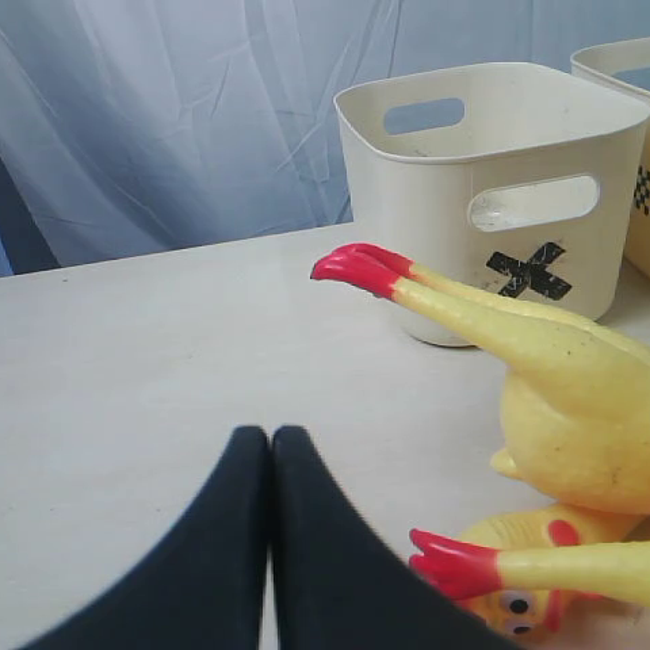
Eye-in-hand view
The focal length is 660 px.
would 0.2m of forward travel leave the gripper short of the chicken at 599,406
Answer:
no
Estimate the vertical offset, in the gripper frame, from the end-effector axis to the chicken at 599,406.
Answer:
down: 0.062m
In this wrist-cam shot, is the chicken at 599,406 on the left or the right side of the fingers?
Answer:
right
